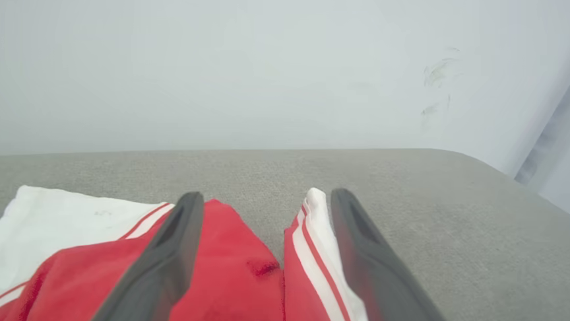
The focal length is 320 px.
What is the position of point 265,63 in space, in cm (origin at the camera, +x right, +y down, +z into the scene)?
(-3.7, -18.1, 60.8)

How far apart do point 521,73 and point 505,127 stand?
0.157 metres

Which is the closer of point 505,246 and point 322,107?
point 505,246

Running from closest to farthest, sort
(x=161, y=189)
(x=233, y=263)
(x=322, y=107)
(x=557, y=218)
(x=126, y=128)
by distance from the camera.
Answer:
(x=233, y=263) < (x=161, y=189) < (x=557, y=218) < (x=126, y=128) < (x=322, y=107)

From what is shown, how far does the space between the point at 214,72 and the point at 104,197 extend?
1.106 feet

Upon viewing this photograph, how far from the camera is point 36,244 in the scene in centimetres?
24.0

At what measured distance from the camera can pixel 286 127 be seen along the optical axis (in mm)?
689

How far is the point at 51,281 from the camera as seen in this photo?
160 mm

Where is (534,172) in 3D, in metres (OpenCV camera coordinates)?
(0.814, 0.039, 1.039)

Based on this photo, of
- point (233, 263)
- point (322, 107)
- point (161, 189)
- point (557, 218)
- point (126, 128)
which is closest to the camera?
point (233, 263)

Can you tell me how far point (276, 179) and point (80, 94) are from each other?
1.213 feet

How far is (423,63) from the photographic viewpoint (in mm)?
732

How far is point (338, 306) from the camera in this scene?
172 millimetres

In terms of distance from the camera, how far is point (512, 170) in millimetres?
1045

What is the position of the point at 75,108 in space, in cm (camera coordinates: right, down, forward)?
(-34.7, -8.6, 52.9)

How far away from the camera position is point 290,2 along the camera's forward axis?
575 mm

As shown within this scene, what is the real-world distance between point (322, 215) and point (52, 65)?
0.502 meters

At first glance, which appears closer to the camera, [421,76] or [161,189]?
[161,189]

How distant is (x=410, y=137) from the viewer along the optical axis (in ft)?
2.706

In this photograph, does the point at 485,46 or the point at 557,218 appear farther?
the point at 485,46

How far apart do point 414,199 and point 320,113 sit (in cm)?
34.0

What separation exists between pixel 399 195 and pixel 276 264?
0.263m

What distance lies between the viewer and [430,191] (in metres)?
0.440
